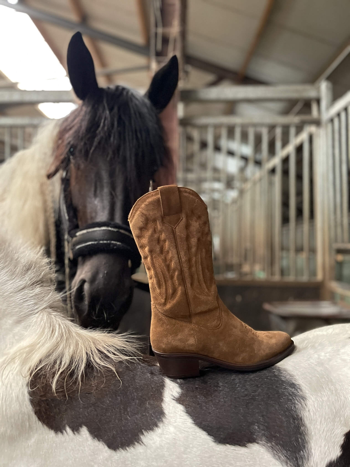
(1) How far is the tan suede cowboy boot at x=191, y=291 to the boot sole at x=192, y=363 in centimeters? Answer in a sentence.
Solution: Between the tan suede cowboy boot at x=191, y=291 and the boot sole at x=192, y=363, the distance is 13.8 centimetres.
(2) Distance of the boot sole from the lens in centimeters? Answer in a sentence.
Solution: The estimated depth of the boot sole from the camera is 74.4 centimetres.
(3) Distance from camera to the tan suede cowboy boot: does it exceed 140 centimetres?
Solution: No
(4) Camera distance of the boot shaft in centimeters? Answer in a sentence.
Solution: The range from the camera to the boot shaft is 74.9 centimetres.
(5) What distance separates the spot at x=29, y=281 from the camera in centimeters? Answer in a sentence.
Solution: Relative to the camera, the spot at x=29, y=281 sits at a depth of 82.9 centimetres.
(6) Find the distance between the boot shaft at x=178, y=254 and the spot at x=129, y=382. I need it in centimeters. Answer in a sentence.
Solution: A string stretched from the boot shaft at x=178, y=254 to the spot at x=129, y=382 would measure 26.2 centimetres.
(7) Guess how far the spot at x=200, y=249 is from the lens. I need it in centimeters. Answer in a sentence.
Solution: Along the camera's viewing axis, the spot at x=200, y=249 is 77.6 centimetres out.
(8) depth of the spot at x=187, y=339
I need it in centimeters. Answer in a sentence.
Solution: Seen from the camera, the spot at x=187, y=339 lies at a depth of 73.5 centimetres.
